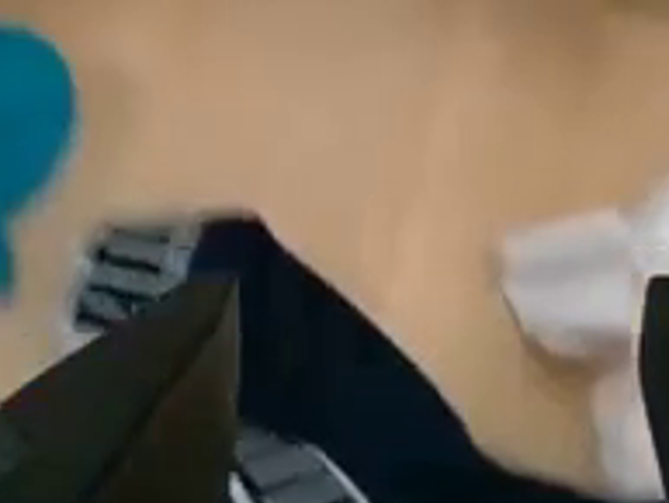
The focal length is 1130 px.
the depth at pixel [60, 130] in mm? Tell me briefly. -> That's 343 mm.
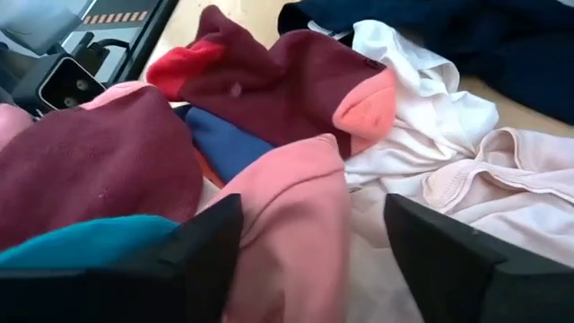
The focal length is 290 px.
the depth at pixel [179, 154] in mm? Tell me briefly. -> That's 135 mm.
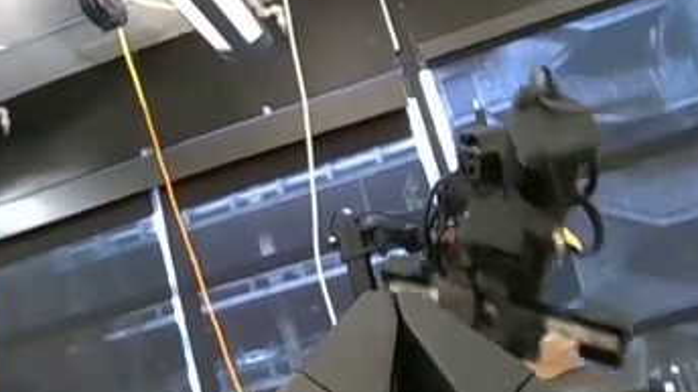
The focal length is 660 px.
the depth at pixel [595, 29] in mm? Tell me briefly. -> That's 3369 mm.
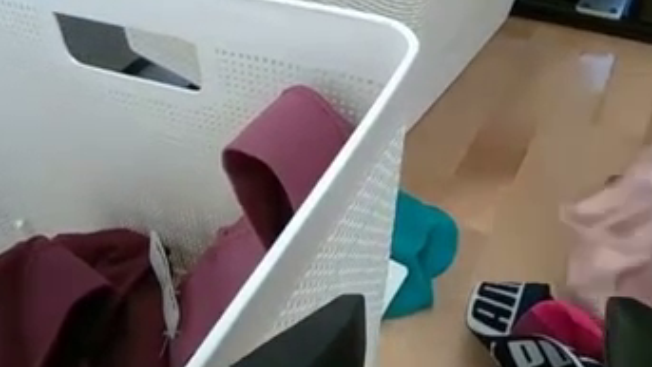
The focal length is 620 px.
the depth at pixel [580, 280] in mm? Tell me briefly. -> That's 390 mm.
